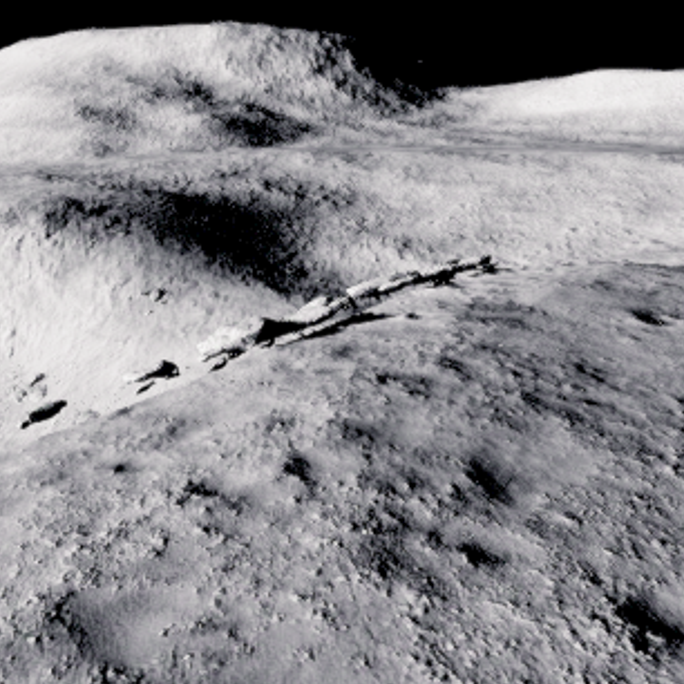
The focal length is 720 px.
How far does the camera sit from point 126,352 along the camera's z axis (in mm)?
60252

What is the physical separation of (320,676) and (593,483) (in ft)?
12.3

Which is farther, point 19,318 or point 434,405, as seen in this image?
point 19,318

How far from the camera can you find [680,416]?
343 inches

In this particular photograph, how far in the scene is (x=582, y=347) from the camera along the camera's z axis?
38.3ft

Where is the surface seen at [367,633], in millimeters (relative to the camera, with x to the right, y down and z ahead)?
(172, 2024, 4783)

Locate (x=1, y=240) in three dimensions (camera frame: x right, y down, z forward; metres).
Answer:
(-34.93, -10.11, 73.54)

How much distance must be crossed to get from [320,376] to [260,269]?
212 feet

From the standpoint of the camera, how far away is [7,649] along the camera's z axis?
15.1 ft

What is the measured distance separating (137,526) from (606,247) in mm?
74943

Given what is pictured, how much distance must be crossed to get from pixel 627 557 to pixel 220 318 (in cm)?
5778

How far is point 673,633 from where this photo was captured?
480cm

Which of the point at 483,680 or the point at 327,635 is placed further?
the point at 327,635

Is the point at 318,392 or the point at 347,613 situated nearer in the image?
the point at 347,613

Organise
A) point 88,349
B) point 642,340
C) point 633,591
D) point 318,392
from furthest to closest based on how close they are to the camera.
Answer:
1. point 88,349
2. point 642,340
3. point 318,392
4. point 633,591

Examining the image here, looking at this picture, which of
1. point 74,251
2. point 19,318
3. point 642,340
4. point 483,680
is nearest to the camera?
point 483,680

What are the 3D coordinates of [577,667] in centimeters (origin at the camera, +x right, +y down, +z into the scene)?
(151, 211, 447)

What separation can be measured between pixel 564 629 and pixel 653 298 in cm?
1185

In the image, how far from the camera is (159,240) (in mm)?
75893

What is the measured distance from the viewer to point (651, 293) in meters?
15.7

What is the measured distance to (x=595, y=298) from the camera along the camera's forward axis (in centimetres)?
1524

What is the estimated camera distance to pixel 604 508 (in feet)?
21.3

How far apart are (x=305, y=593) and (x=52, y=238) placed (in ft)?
249
